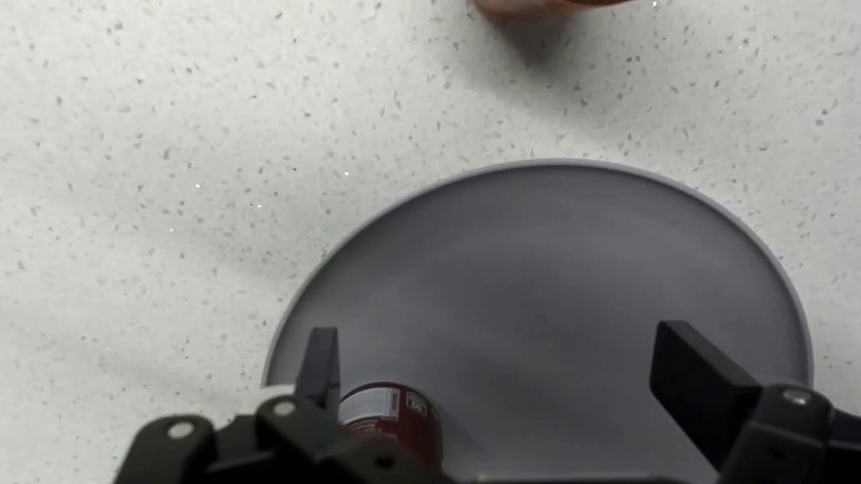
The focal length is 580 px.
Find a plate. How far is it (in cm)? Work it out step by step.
Location: (548, 256)
Edge pixels: (285, 313), (808, 329)
Span in the image = sqrt((808 - 285)^2 + (329 - 313)^2) = 523 px
Physical span ≈ 23.7 cm
Depth = focal length * physical span / span in the image = 580 * 23.7 / 523 = 26.3 cm
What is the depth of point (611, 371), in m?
0.288
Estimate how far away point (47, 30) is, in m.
0.237
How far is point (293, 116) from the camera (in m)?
0.248
